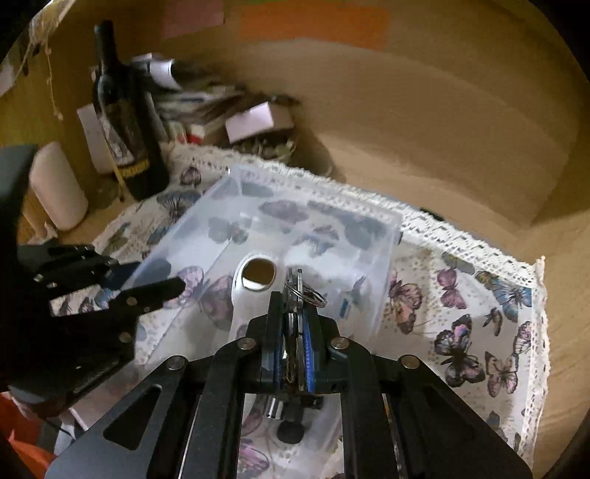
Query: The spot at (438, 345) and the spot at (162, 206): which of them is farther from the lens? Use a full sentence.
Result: Seen from the camera, of the spot at (438, 345) and the spot at (162, 206) the further one is the spot at (162, 206).
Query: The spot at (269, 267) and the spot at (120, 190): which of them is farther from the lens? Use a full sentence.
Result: Seen from the camera, of the spot at (269, 267) and the spot at (120, 190) the further one is the spot at (120, 190).
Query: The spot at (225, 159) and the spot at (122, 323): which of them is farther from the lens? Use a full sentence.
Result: Seen from the camera, of the spot at (225, 159) and the spot at (122, 323) the further one is the spot at (225, 159).
